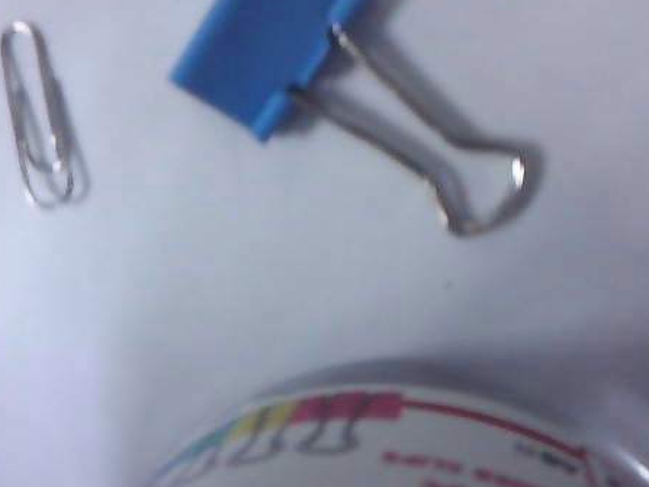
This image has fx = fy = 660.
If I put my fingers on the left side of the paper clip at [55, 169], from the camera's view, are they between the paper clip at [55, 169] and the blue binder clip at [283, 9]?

No

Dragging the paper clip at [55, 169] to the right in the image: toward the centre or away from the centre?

Toward the centre

